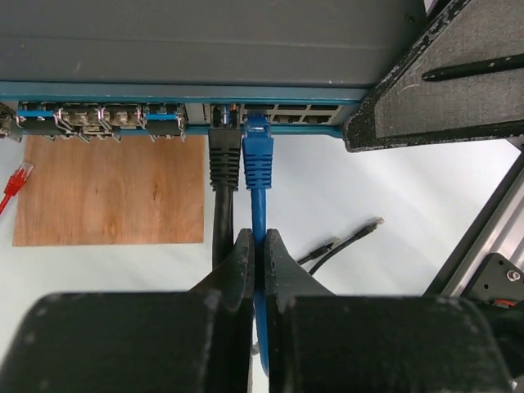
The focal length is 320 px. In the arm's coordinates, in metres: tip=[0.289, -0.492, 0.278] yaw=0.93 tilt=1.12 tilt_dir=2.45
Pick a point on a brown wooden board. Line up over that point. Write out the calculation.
Brown wooden board: pixel (133, 191)
Where the gripper would land: (244, 262)
Offset right in the picture: about -0.139 m
Offset up in the picture: about 0.086 m
Picture right, in the arm's axes = (cos(yaw), sin(yaw)) = (cos(0.93), sin(0.93)) = (0.598, 0.802)
Picture up, in the arm's axes = (-sin(yaw), cos(yaw)) = (-0.802, 0.598)
Move = offset right * picture right + offset up * picture up = -0.139 * (0.598, 0.802) + 0.086 * (-0.802, 0.598) = (-0.152, -0.060) m
Target = tip + move = (0.289, -0.492) + (-0.152, -0.060) = (0.137, -0.552) m
Length of the move = sqrt((-0.152)^2 + (-0.060)^2) = 0.163 m
Already lined up (within 0.02 m)? 0.163 >= 0.02, so no
